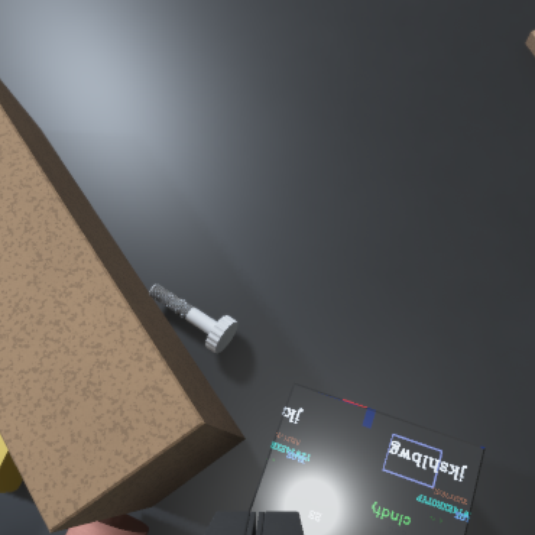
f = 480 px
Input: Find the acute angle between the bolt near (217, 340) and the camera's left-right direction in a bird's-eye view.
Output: 35°
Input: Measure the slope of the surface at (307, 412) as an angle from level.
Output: 0°
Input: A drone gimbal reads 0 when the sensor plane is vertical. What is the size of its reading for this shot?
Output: 67°
